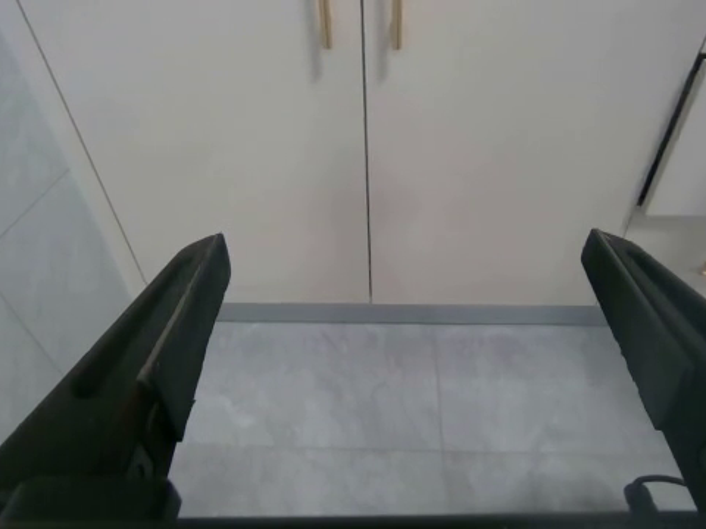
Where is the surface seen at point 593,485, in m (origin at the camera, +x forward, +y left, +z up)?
(0.759, -0.403, -0.370)

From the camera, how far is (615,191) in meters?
0.727

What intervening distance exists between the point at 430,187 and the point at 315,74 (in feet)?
0.795

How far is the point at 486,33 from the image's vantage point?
23.05 inches

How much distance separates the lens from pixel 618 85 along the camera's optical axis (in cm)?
61.8

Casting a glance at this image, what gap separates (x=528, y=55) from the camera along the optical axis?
0.600 meters

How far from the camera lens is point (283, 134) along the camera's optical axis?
693mm

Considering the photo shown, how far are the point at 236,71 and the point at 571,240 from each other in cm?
59.6

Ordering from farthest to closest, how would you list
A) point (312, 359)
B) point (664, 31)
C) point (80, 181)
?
point (312, 359)
point (80, 181)
point (664, 31)

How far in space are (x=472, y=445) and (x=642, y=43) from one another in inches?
26.34

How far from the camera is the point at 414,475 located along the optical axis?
791mm

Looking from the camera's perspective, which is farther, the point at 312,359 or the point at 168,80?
the point at 312,359

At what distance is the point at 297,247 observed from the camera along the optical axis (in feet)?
2.755

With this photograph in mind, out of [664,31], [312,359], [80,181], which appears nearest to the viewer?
[664,31]

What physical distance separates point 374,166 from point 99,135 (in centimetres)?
40.5

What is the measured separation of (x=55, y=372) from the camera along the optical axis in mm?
701

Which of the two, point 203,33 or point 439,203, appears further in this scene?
point 439,203

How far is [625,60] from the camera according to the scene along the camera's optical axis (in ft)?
1.957

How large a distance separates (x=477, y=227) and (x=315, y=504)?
52.8 cm

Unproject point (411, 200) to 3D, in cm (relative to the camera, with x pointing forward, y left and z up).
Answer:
(76.2, -9.6, 10.3)

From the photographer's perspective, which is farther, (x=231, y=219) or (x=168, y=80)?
(x=231, y=219)

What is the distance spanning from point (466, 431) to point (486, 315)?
0.270 meters

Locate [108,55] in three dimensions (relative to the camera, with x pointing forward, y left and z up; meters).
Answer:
(0.628, 0.317, 0.273)
